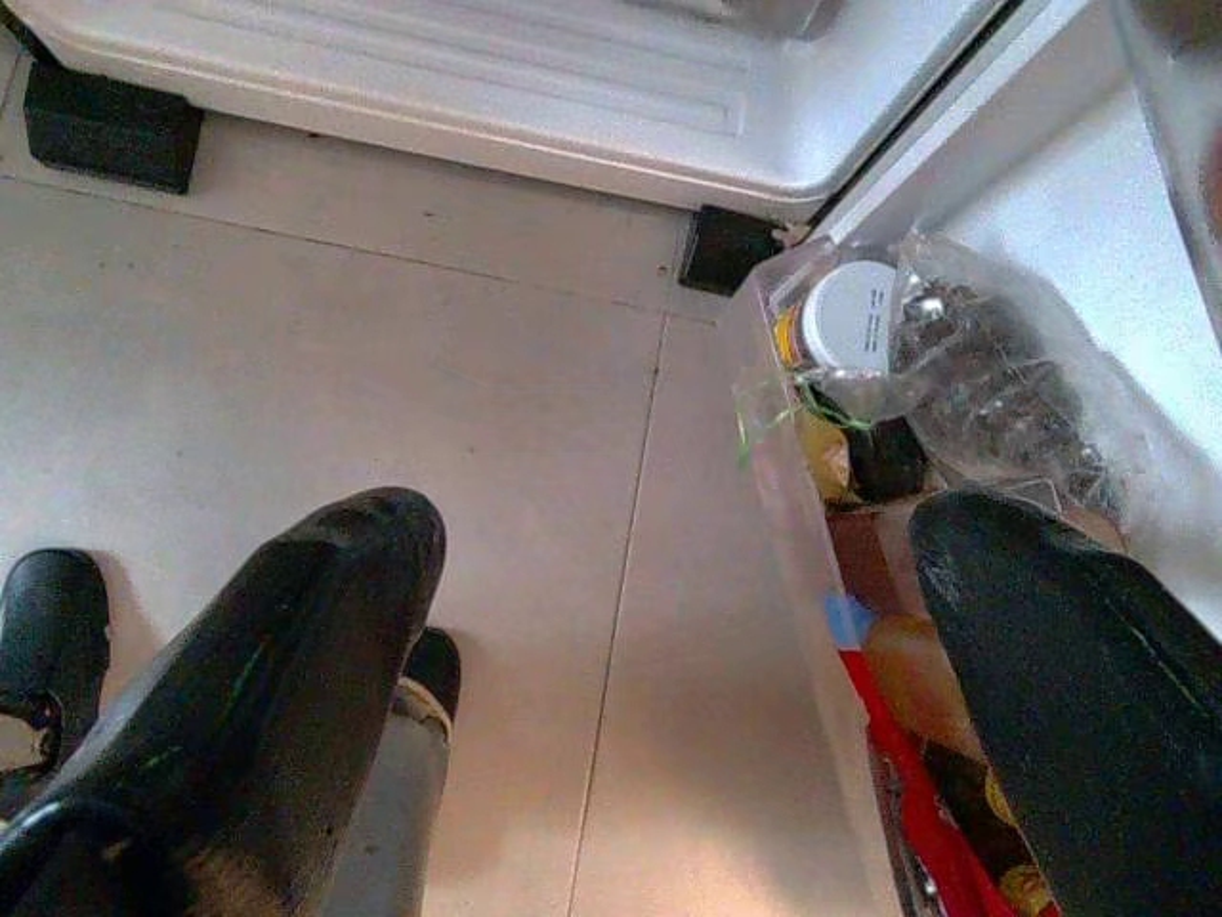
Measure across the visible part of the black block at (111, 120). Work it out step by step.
True span ≈ 7.2 cm
Edges: (99, 174), (120, 83)
Span in pixels = √((120 - 99)² + (174 - 83)²) = 93 px
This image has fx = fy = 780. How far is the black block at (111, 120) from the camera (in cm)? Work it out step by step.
Distance from the camera = focal length · true span / span in pixels = 780 · 7.2 / 93 = 60.4 cm
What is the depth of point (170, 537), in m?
0.600
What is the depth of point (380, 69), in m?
0.566
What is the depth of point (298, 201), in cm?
63.9
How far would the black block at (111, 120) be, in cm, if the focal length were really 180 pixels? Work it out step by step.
Distance from the camera = focal length · true span / span in pixels = 180 · 7.2 / 93 = 13.9 cm
